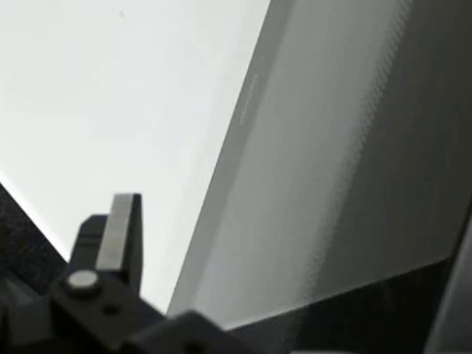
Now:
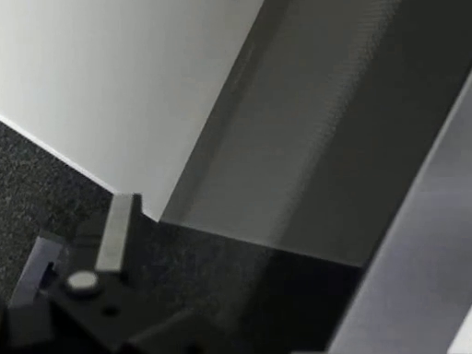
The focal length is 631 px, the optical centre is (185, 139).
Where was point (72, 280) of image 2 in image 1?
on the gripper
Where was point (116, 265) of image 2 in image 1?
on the gripper
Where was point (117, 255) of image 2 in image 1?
on the gripper
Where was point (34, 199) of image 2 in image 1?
out of view
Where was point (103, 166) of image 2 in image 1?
out of view
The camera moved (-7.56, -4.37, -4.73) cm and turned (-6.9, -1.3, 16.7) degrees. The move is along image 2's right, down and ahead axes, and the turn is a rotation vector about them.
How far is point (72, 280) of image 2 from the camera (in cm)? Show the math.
Same point in image 1: it moves with the camera, so can't triangulate
Depth by eye ≈ 11.4 cm
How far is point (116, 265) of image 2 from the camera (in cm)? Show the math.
Same point in image 1: it moves with the camera, so can't triangulate
Depth by eye ≈ 12.5 cm
